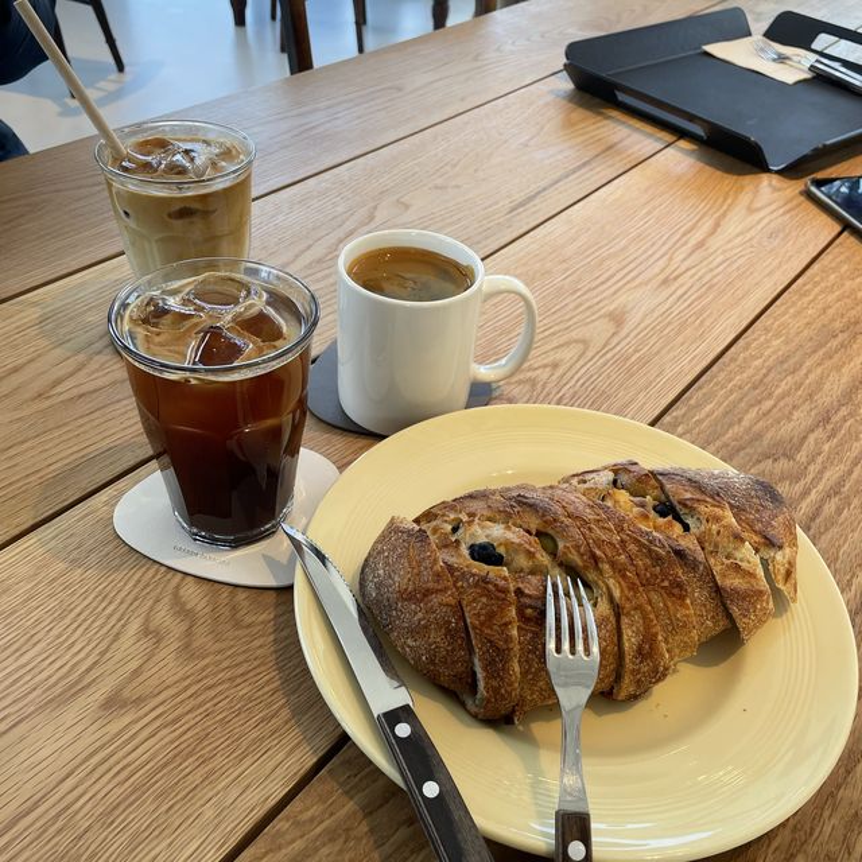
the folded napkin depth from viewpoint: 43.1 inches
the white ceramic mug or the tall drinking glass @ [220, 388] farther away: the white ceramic mug
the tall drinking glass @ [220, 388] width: 3.1 inches
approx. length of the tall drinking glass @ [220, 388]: 5.2 inches
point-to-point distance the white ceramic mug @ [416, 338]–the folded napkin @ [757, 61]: 24.0 inches
